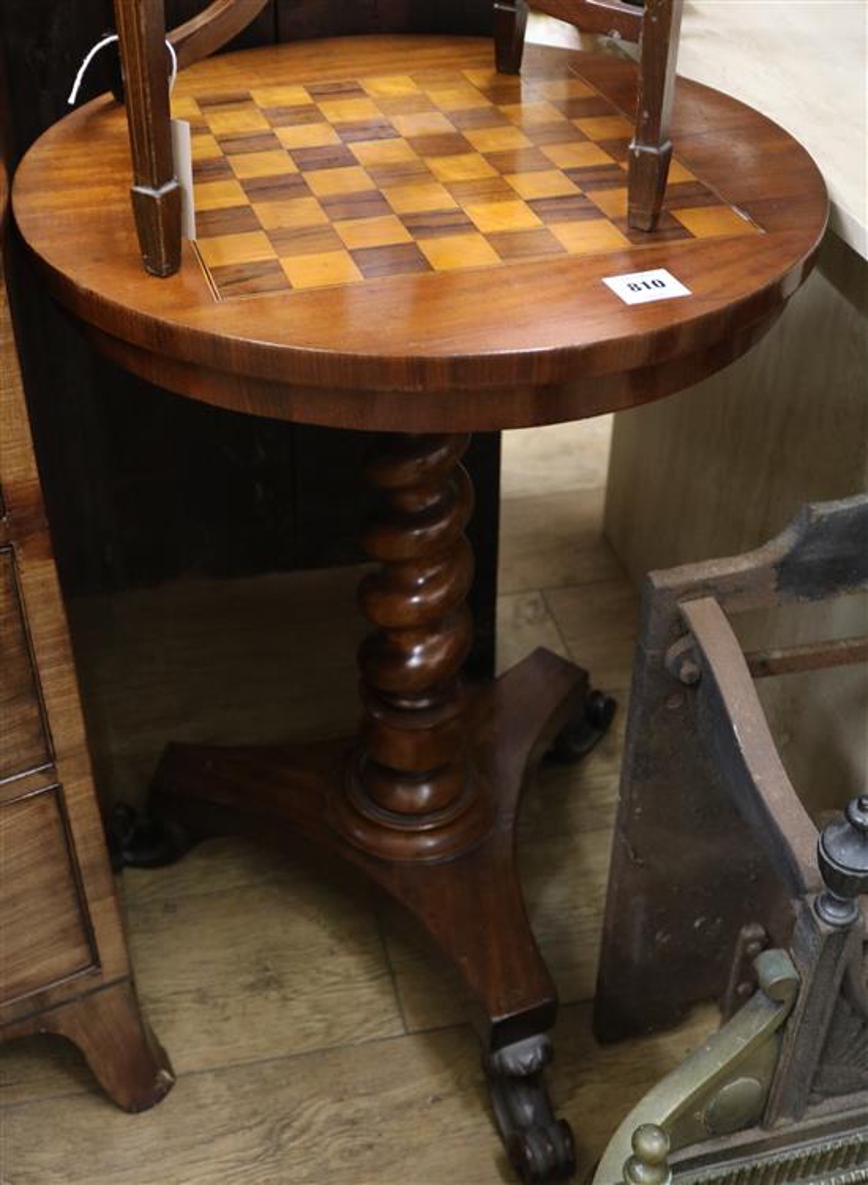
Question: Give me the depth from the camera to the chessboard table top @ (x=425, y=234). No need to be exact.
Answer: 149 centimeters

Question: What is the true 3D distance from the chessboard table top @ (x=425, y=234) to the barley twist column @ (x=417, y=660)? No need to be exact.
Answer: 38 centimeters

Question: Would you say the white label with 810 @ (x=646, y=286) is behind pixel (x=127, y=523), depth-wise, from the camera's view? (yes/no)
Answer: No

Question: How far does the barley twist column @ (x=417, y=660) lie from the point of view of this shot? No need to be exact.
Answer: 174 centimeters

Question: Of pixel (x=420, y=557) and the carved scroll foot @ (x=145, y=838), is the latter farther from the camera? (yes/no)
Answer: Yes

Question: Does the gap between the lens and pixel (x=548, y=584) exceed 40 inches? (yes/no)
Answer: Yes

